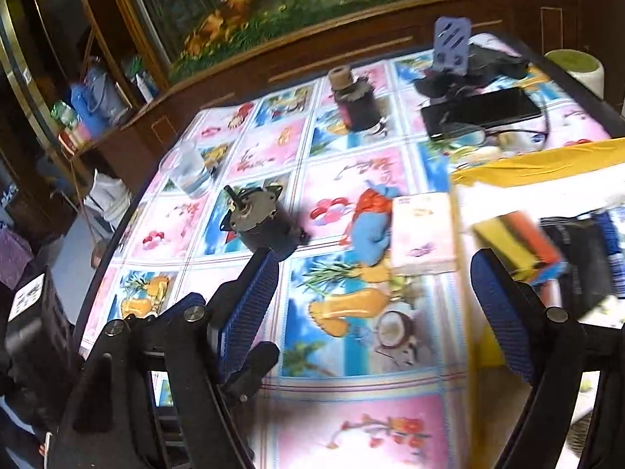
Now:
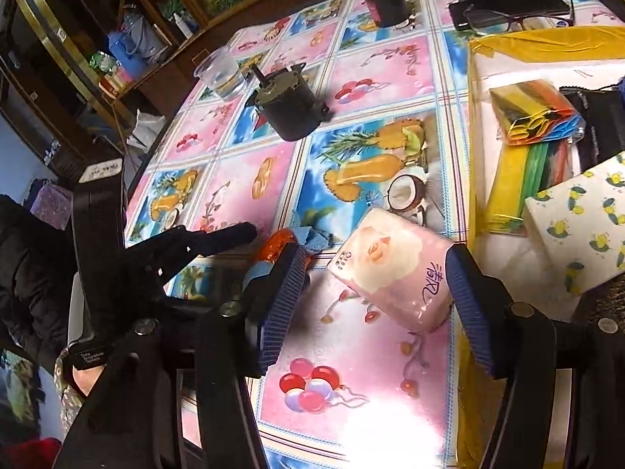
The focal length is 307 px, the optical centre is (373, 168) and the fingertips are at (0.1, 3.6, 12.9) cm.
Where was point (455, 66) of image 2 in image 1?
[433, 187]
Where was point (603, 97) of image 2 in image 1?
[583, 233]
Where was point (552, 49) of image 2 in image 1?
[531, 172]
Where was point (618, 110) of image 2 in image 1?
[597, 244]
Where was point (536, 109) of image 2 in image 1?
[523, 258]
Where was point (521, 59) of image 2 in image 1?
[500, 185]
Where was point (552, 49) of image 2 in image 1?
[530, 173]
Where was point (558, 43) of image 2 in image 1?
[536, 166]
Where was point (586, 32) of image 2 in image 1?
[563, 153]
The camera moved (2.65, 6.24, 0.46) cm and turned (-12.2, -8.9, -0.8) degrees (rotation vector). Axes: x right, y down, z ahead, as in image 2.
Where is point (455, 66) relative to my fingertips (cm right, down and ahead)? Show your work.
In image 1: (433, 187)
Lens distortion: too large to triangulate
Depth ≈ 30.8 cm
Right of the camera ≈ 8.9 cm
Down from the camera ≈ -11.0 cm
Offset = (right, down, depth) − fingertips = (8.9, -11.0, 30.8) − (0.1, 3.6, 12.9) = (8.8, -14.6, 17.9) cm
Would closing now pinch that exact spot? no
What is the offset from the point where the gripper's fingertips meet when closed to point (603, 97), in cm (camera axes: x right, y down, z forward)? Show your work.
In image 1: (583, 233)
Lens distortion: too large to triangulate
Depth ≈ 16.6 cm
Right of the camera ≈ 16.2 cm
Down from the camera ≈ -5.0 cm
Offset = (right, down, depth) − fingertips = (16.2, -5.0, 16.6) − (0.1, 3.6, 12.9) = (16.1, -8.6, 3.7) cm
Would closing now pinch that exact spot? no
